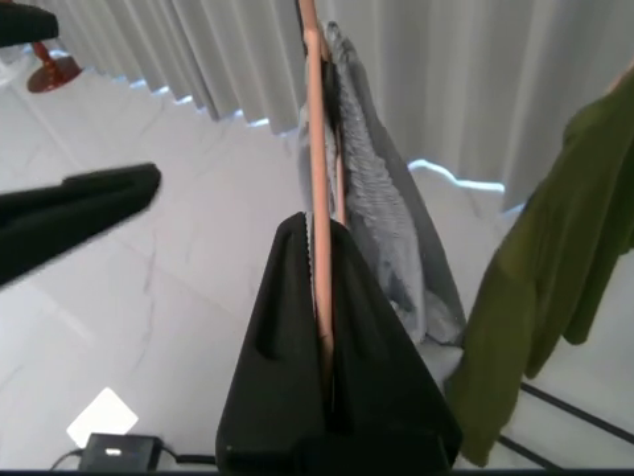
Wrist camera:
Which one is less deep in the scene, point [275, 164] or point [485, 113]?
point [485, 113]
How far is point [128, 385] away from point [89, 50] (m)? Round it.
2.0
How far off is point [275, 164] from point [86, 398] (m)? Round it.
1.1
